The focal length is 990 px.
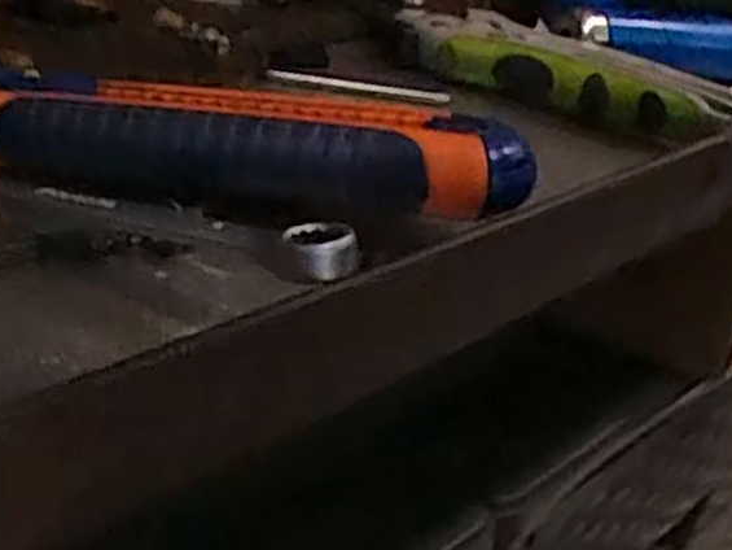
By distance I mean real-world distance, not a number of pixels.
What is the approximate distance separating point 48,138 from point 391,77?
13.3cm

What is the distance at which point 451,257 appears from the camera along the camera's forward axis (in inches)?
7.33

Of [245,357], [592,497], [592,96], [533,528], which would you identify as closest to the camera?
[245,357]

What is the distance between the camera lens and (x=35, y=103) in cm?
22.0

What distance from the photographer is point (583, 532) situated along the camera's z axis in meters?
0.406

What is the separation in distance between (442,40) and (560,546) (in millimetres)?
199

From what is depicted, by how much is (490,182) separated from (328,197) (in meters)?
0.035

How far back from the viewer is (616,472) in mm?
409

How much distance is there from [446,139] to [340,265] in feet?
0.197

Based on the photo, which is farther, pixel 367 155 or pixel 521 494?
pixel 521 494

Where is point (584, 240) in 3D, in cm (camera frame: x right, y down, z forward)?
(5.1, -0.8, 23.2)

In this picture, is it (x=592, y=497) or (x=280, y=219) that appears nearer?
(x=280, y=219)

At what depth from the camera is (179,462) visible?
5.89 inches

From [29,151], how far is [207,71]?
0.100 meters

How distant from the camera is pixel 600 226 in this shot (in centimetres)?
23.6

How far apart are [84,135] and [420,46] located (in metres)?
0.151

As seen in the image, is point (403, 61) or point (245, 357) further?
point (403, 61)

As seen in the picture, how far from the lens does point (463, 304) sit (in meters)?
0.197

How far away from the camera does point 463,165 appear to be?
8.27 inches

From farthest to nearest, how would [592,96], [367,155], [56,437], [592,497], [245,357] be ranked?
[592,497] > [592,96] > [367,155] > [245,357] > [56,437]

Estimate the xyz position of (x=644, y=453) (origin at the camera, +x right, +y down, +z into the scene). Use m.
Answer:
(0.118, 0.075, 0.426)

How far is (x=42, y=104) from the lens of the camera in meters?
0.220

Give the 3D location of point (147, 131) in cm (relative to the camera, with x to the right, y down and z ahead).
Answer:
(-4.8, -3.2, 21.7)
